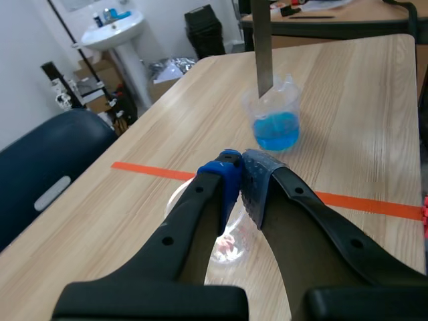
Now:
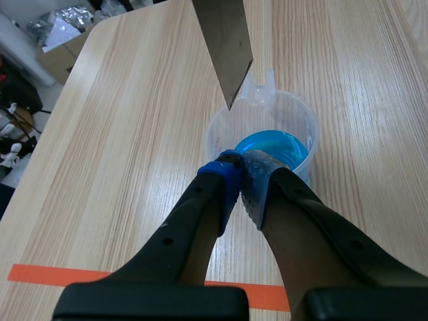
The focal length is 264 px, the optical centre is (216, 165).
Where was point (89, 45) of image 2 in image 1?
[193, 68]
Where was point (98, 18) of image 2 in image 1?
hidden
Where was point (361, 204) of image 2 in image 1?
[323, 155]
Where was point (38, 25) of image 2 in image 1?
[157, 65]
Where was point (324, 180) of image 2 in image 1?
[307, 143]
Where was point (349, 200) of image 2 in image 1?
[317, 153]
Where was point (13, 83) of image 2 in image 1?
[125, 99]
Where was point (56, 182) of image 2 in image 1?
[151, 129]
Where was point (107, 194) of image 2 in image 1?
[179, 137]
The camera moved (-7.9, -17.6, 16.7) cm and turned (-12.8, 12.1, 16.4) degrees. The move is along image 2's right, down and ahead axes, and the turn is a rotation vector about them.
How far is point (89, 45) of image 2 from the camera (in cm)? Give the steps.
Same point in image 1: (193, 68)
Lens distortion: small
Corrected for the turn = (193, 68) rotated by (12.8, -12.1, -16.4) degrees = (88, 8)
Parallax in y = 8 − 45 = -37 px
Pixels from centre = 8 − 165 = -157 px
Depth = (focal length × move down − pixels from centre × move ahead) / parallax = (264 × (-17.6) − (-157) × 16.7) / (-37) = (-4646.4 − (-2621.9)) / (-37) = -2024.5 / (-37) = 54.7 cm
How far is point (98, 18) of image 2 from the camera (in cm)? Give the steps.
Same point in image 1: hidden, so can't triangulate
Depth by eye ≈ 184.9 cm
